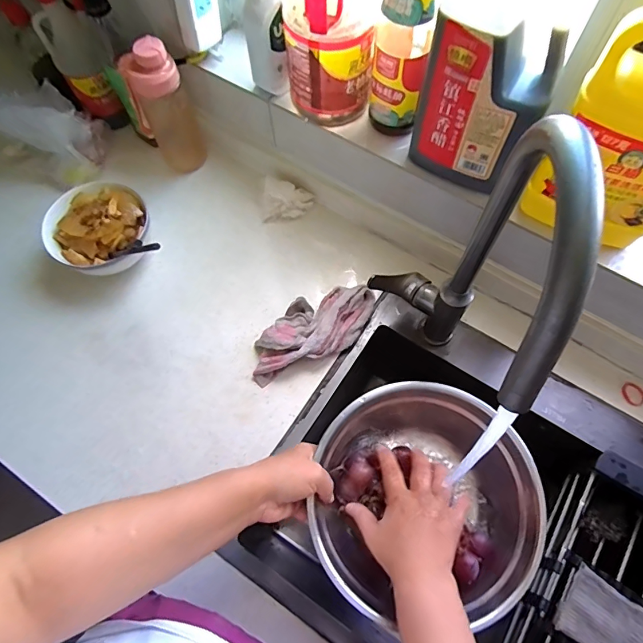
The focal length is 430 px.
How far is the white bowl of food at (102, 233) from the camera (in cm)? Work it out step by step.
Edges: (43, 244), (159, 245)
Actual size ≈ 17.7 cm
Size in the image = √((159 − 43)² + (245 − 244)²) = 116 px
Distance = focal length × actual size ÷ size in the image = 430 × 17.7 ÷ 116 = 65.6 cm
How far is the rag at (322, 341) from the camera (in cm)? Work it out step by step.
Edges: (254, 349), (377, 298)
Actual size ≈ 19.3 cm
Size in the image = √((377 − 254)² + (349 − 298)²) = 133 px
Distance = focal length × actual size ÷ size in the image = 430 × 19.3 ÷ 133 = 62.4 cm
